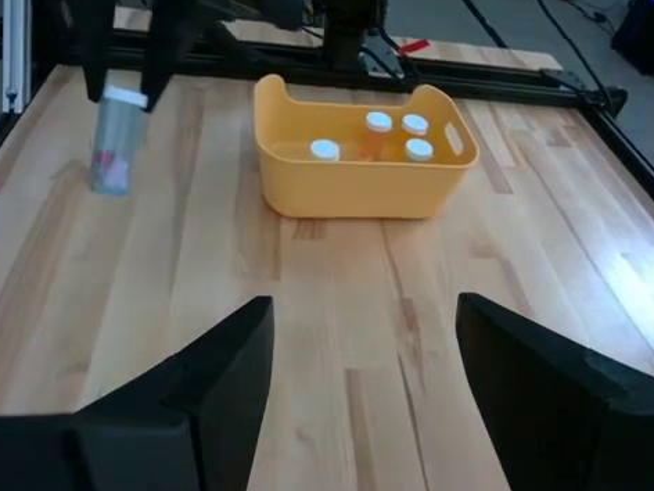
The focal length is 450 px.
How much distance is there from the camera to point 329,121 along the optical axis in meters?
0.481

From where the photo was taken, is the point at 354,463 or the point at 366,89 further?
the point at 366,89

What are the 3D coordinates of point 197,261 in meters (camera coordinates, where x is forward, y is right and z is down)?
(0.379, -0.108, 0.013)

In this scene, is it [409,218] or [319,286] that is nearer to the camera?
[319,286]

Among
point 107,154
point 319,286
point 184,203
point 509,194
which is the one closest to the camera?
point 107,154

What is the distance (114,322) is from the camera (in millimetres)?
332

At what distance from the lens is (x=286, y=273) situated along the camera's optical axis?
15.05 inches

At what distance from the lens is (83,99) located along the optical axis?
20.17 inches

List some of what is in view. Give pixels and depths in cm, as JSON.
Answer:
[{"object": "yellow bin", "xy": [363, 189], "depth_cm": 39.5}]

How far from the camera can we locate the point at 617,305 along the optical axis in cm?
40.8

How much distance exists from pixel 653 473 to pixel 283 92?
0.450 meters

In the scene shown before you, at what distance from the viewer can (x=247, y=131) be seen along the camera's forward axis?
1.682 ft

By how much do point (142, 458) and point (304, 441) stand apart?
26.8 centimetres

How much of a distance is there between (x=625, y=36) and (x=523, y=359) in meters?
3.855

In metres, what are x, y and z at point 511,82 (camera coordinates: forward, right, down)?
(0.655, 0.272, -0.239)

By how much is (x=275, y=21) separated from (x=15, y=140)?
329mm

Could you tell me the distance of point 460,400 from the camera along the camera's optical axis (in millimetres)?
327

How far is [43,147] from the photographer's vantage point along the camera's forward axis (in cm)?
44.9
